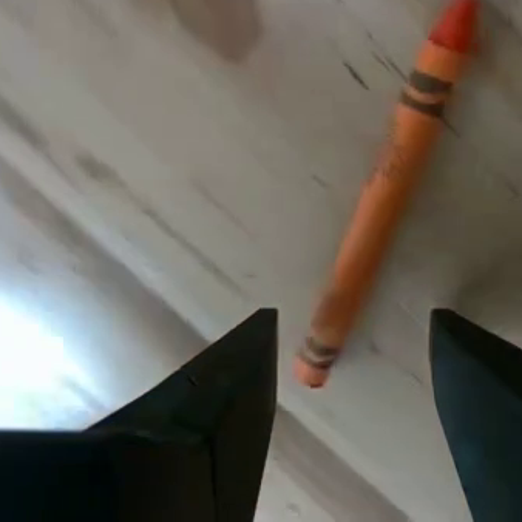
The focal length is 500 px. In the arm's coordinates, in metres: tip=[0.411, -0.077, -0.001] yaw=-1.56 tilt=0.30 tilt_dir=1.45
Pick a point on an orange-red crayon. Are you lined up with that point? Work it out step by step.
Orange-red crayon: at (450, 45)
Spot straight below the gripper: (365, 322)
Gap right in the picture ≈ 0.015 m
Gap up in the picture ≈ 0.059 m
Picture right, in the arm's axes = (cos(yaw), sin(yaw)) = (cos(-1.56), sin(-1.56)) = (0.011, -1.000)
Picture up, in the arm's axes = (-sin(yaw), cos(yaw)) = (1.000, 0.011)
Move = gap right × picture right + gap up × picture up = 0.015 × (0.011, -1.000) + 0.059 × (1.000, 0.011) = (0.059, -0.014) m
Goal = tip + move = (0.411, -0.077) + (0.059, -0.014) = (0.470, -0.091) m
Length of the move = √(0.059² + (-0.014)²) = 0.061 m
Lined up (within 0.02 m)? 0.061 ≥ 0.02, so no
